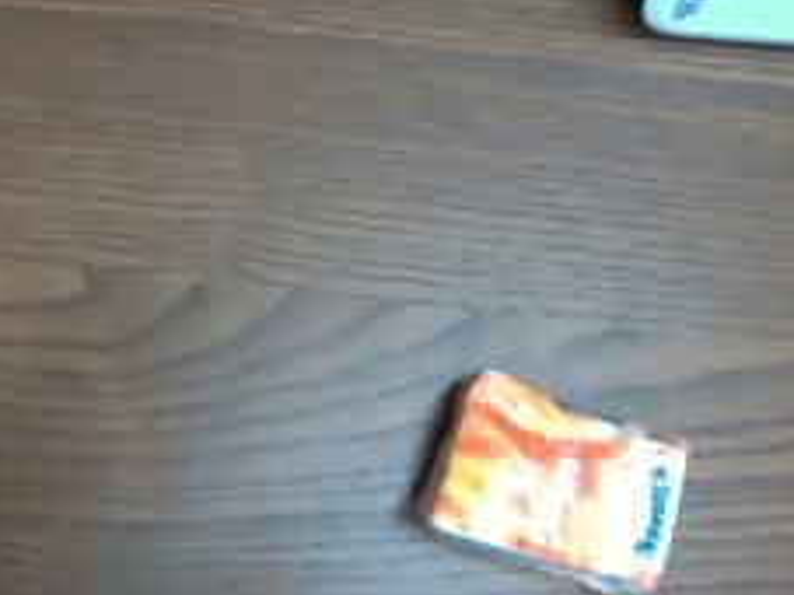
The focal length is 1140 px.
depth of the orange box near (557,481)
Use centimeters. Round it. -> 35 cm from the camera.
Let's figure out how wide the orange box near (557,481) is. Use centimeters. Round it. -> My estimate is 5 cm.
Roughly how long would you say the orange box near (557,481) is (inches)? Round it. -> Looks like 3 in.
